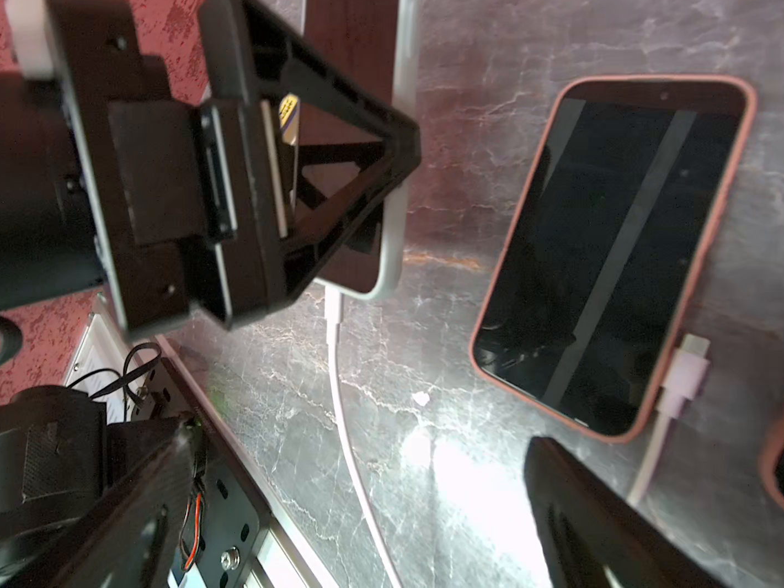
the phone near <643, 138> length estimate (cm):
15.3
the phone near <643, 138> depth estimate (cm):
17.0
